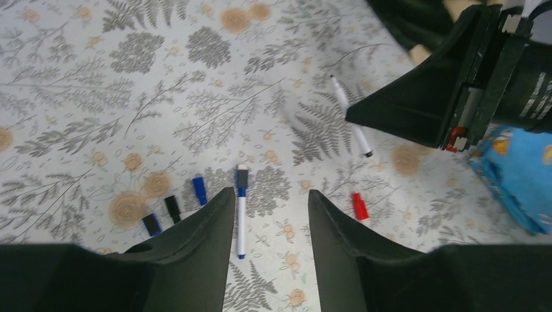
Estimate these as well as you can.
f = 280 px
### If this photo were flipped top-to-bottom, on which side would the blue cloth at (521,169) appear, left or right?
Right.

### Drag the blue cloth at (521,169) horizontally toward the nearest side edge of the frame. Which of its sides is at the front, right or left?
Right.

